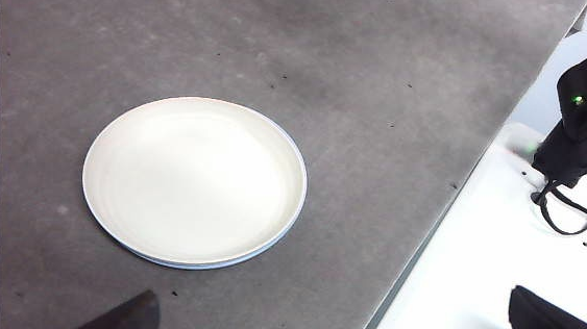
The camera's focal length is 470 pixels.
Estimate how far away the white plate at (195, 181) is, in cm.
43.9
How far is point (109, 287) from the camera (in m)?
0.412
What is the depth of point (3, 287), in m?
0.396
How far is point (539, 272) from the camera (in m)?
0.499
